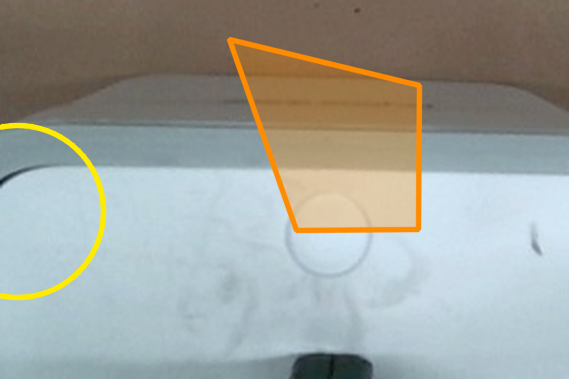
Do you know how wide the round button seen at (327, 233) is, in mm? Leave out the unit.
16
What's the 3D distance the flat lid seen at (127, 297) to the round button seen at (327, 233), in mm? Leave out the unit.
40
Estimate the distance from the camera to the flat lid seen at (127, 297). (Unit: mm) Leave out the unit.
152
